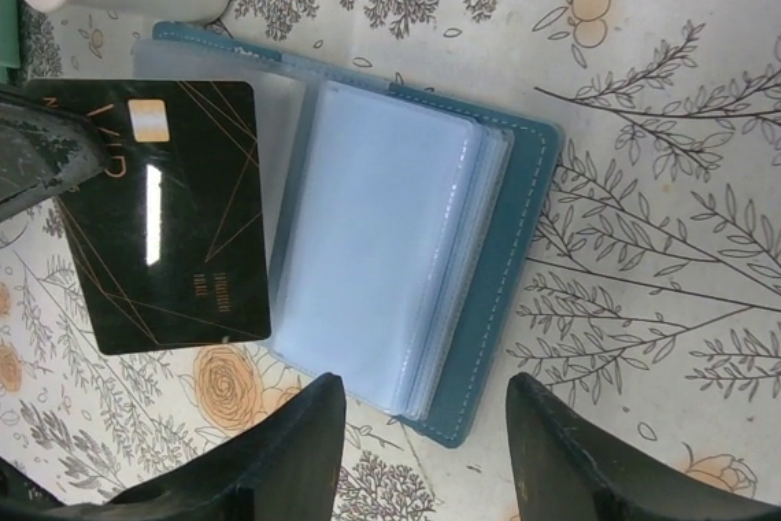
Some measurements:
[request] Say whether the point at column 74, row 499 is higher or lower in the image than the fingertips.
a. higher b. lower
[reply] b
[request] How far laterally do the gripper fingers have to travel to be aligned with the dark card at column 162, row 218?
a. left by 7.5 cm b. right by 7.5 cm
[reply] a
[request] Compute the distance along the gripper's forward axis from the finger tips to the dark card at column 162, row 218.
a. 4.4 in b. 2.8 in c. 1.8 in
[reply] c
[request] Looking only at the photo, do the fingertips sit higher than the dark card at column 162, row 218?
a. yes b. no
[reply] b
